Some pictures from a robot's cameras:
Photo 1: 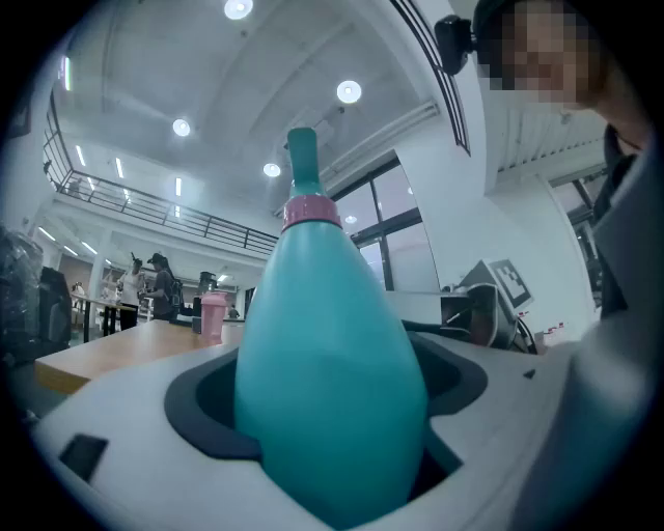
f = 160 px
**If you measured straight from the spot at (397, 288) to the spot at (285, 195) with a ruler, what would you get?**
4.47 meters

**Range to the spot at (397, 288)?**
2.21 meters

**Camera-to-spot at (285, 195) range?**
4.81 meters

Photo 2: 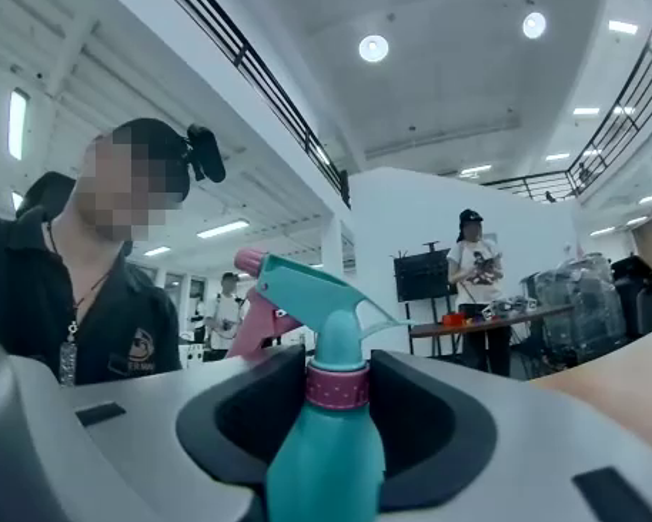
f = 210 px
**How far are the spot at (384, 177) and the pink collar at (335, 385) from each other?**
3.98 meters

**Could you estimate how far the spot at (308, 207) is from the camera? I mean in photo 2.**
3.08 meters

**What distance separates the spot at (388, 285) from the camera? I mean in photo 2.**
3.10 meters

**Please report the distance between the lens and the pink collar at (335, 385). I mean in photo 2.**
0.09 meters

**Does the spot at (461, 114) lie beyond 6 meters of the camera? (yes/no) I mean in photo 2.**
no

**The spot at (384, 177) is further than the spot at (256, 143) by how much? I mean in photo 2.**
1.80 meters

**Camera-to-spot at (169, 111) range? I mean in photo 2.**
1.43 meters

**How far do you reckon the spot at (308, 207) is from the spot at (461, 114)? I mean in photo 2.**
3.91 meters

